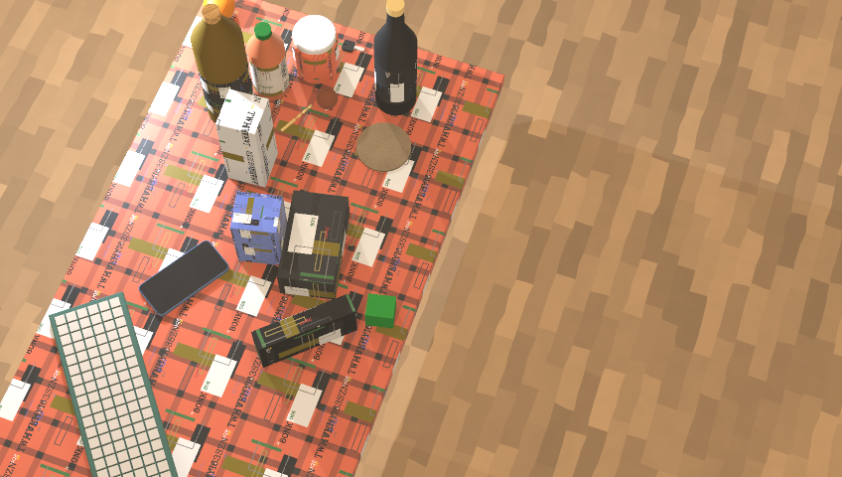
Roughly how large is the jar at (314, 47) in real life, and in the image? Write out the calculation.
Real span ≈ 12.8 cm
Opposite edges: (312, 15), (318, 83)
Span in the image = √((318 - 312)² + (83 - 15)²) = 68 px
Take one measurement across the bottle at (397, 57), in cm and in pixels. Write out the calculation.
Real span ≈ 7.2 cm
Opposite edges: (374, 57), (416, 57)
Span in the image = 416 - 374 = 42 px
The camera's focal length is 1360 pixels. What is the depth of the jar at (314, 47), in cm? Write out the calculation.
Depth = focal length × real span / span in the image = 1360 × 12.8 / 68 = 256.0 cm
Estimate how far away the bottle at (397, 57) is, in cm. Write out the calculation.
Depth = focal length × real span / span in the image = 1360 × 7.2 / 42 = 233.1 cm
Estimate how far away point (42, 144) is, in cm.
334.5
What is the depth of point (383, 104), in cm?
248.6
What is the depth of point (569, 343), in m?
3.146
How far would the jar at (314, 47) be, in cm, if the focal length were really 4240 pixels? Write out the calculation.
Depth = focal length × real span / span in the image = 4240 × 12.8 / 68 = 798.1 cm
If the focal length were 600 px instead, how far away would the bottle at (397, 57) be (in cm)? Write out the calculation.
Depth = focal length × real span / span in the image = 600 × 7.2 / 42 = 102.9 cm
